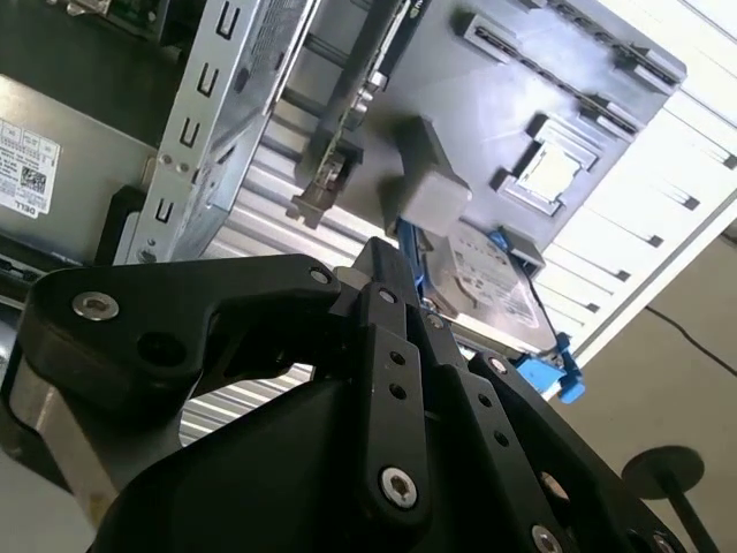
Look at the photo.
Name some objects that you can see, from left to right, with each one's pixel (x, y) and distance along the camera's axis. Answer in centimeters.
silver hard drive: [473, 282]; 28.9 cm
black round stand: [668, 472]; 181.3 cm

